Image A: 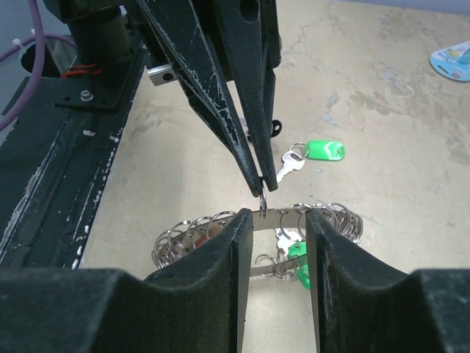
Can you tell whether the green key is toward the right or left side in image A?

Right

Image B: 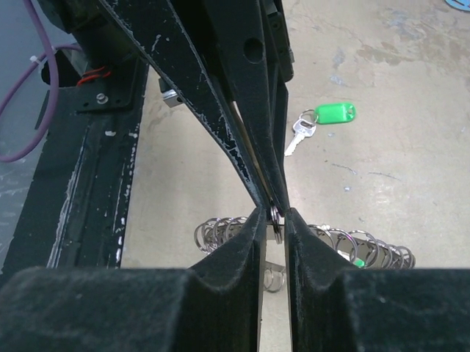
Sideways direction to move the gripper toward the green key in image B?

Right

